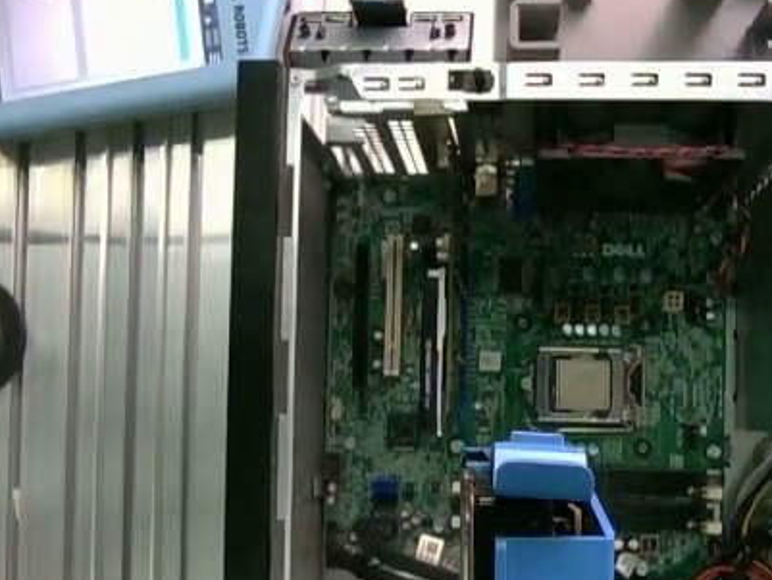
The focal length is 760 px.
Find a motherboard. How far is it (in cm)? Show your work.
Location: (489, 318)
Endpoints: (329, 367), (723, 381)
Size in the image = sqrt((723 - 329)^2 + (381 - 367)^2) = 394 px
True size: about 24.2 cm
Distance = focal length * true size / size in the image = 760 * 24.2 / 394 = 46.7 cm
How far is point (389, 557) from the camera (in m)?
0.40
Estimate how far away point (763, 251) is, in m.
0.42
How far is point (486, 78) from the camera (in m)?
0.32
